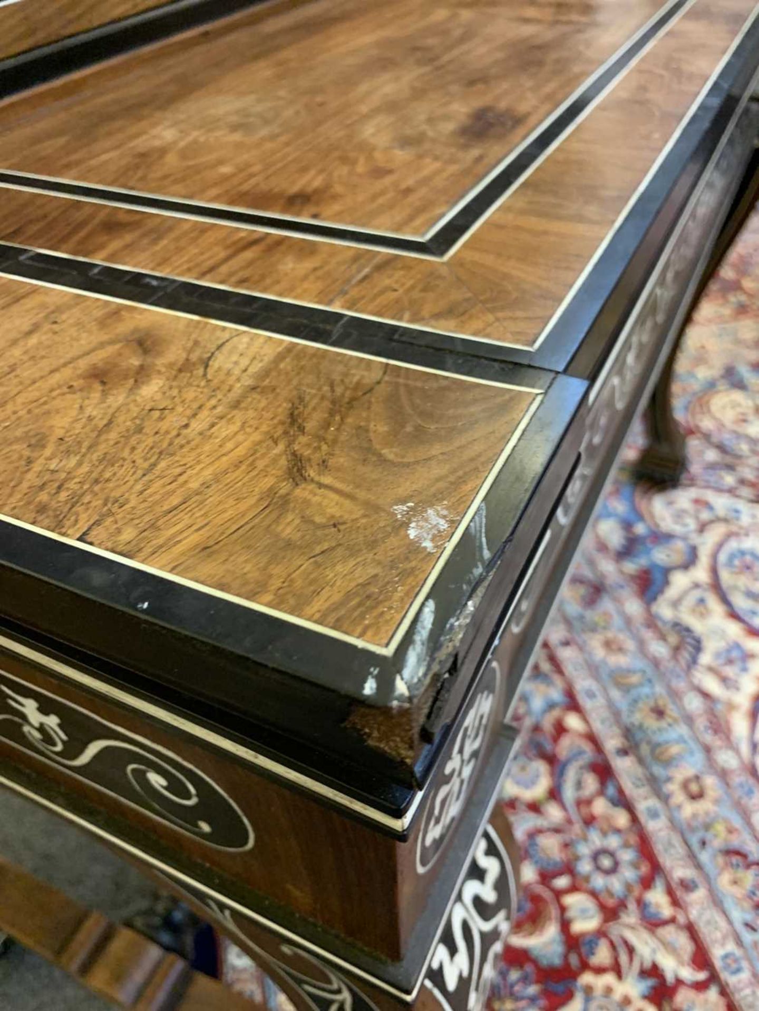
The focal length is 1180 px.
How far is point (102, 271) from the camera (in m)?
0.934
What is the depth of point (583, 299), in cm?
88.9
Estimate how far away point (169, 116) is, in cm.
114.2
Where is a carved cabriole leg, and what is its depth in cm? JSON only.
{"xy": [663, 430], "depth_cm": 181.0}
